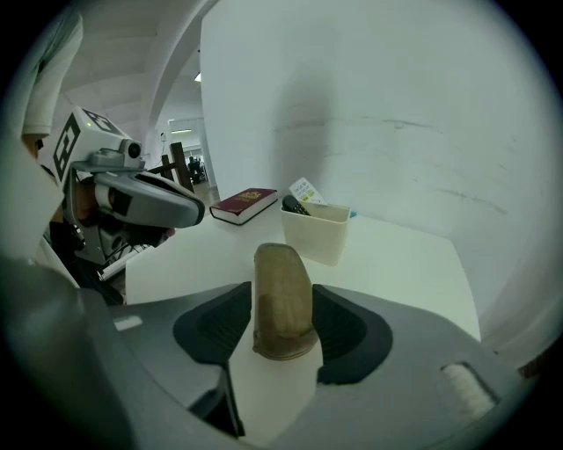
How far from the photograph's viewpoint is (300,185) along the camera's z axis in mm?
268

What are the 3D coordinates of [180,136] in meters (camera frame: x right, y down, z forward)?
(-2.970, -2.532, 2.907)

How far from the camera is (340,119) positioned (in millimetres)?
298

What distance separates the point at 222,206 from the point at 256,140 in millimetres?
310

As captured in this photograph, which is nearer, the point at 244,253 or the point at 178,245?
the point at 244,253

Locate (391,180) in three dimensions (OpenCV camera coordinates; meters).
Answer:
(0.293, -0.116, 0.293)

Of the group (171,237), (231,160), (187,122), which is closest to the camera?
(171,237)

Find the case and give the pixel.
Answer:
(281, 303)

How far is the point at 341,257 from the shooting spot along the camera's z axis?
0.258m

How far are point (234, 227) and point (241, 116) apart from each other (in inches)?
19.22

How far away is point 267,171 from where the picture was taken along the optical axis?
53.9cm

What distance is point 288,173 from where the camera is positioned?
1.597ft

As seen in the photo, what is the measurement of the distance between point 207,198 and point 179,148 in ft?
6.650

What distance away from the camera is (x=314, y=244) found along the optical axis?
0.758 ft

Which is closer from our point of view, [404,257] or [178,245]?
[404,257]

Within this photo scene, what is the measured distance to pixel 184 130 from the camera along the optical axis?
2875 mm

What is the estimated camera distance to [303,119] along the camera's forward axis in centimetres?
35.4

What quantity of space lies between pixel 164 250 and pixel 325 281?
410 millimetres
